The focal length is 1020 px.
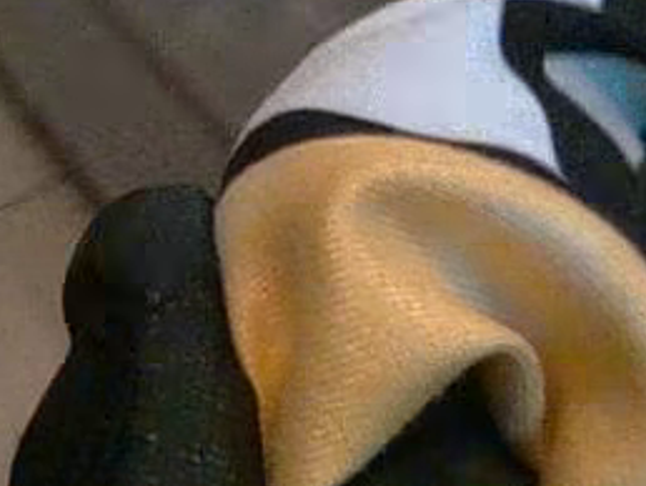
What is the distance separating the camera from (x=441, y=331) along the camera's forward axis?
0.07 metres

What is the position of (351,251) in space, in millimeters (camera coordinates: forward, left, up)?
(67, -2, -1)

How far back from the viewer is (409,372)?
64 millimetres

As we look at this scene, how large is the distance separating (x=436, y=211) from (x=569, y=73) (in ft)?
0.09

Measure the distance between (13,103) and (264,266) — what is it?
2.817ft

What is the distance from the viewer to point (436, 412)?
68 millimetres

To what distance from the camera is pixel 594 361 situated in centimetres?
7.0

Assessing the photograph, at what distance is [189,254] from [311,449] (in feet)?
0.06

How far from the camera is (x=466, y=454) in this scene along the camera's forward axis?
0.07m

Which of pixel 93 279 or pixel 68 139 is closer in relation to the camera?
pixel 93 279

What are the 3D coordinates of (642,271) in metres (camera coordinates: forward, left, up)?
(0.071, -0.021, -0.002)

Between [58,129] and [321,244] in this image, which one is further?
[58,129]

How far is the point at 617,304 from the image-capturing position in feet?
0.23

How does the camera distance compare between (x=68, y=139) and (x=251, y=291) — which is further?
(x=68, y=139)

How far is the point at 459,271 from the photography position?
7.0cm

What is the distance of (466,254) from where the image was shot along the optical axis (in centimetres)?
7.0

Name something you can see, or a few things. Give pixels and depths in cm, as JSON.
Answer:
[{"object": "yellow cloth", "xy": [421, 314], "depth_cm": 6.6}]
